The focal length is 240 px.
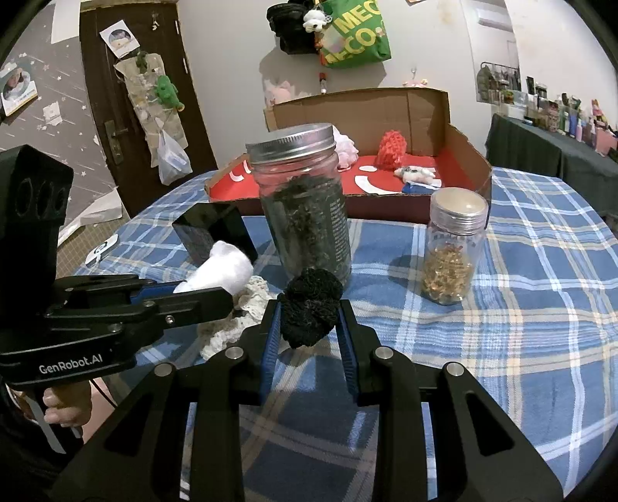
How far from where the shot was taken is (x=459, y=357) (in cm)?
11.9

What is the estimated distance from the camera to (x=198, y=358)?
0.522 feet

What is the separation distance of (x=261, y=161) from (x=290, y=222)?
4.3cm

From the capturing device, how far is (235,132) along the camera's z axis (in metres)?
1.471

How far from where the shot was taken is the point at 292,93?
1.167 meters

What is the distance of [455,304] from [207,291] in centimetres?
17.1

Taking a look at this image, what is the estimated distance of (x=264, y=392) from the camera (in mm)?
68

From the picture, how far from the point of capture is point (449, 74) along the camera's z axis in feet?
2.620

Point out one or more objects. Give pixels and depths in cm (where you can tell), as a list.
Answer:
- tabletop (521, 309)
- tall dark-filled jar (304, 205): 14.3 cm

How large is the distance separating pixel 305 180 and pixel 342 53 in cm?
108.4

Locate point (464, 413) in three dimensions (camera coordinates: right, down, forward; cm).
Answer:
(4.5, 4.7, 4.4)

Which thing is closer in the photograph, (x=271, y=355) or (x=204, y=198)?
(x=271, y=355)

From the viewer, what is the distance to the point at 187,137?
1371mm

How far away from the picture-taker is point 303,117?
44.7 centimetres

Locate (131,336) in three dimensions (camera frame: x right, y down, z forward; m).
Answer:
(-0.072, 0.037, 0.074)

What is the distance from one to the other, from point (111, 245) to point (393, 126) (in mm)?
612

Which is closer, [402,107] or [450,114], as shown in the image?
[402,107]

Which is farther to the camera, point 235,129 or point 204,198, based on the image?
point 235,129
